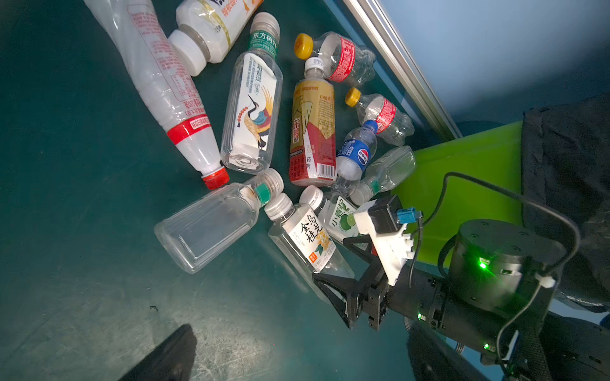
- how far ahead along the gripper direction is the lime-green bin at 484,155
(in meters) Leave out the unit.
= 0.291
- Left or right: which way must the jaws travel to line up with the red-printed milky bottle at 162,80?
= left
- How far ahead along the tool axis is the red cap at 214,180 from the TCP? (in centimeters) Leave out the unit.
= 18.9
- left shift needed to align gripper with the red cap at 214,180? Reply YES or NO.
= YES.
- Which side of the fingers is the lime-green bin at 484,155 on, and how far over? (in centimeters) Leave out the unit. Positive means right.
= 31.2
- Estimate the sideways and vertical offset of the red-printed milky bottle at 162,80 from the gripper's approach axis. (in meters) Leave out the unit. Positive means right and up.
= [-0.136, 0.095]
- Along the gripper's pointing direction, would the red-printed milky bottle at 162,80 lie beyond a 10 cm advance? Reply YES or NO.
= YES.
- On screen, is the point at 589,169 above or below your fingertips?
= Above.
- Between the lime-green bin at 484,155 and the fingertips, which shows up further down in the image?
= The fingertips.
